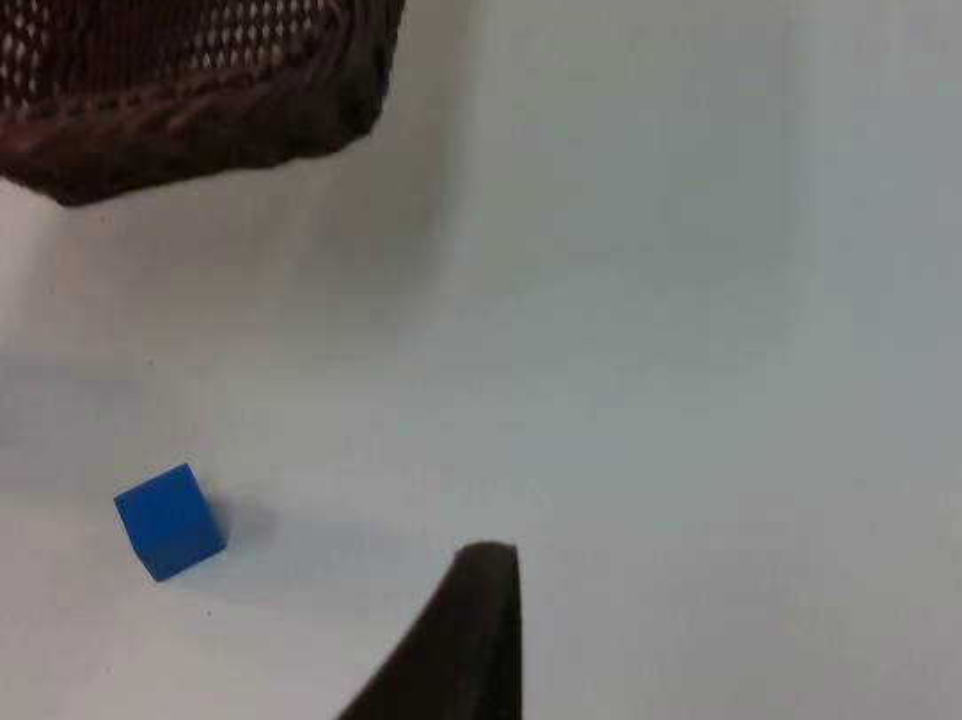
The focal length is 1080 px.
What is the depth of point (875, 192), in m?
0.56
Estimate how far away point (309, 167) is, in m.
0.58
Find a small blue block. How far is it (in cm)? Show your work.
Location: (169, 524)
Edge pixels: (148, 480), (194, 566)
Span in the image = sqrt((194 - 148)^2 + (566 - 480)^2) = 98 px
Real span ≈ 3.9 cm
Depth = focal length * real span / span in the image = 1080 * 3.9 / 98 = 43.0 cm
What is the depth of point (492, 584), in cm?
10.1
